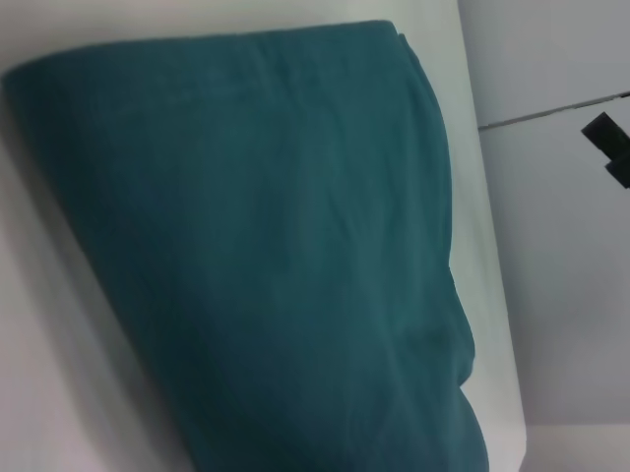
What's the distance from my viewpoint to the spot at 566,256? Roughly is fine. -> Maybe 735 mm.
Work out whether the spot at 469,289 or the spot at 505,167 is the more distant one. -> The spot at 505,167 sits farther back.
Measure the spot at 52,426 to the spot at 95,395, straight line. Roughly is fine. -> Straight line: 15 mm.
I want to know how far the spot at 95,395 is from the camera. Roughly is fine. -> Depth: 168 mm.
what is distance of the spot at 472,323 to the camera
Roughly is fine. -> Looks like 563 mm.
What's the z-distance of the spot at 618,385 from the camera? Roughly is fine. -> The spot at 618,385 sits about 724 mm away.
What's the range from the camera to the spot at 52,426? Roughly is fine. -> About 155 mm.
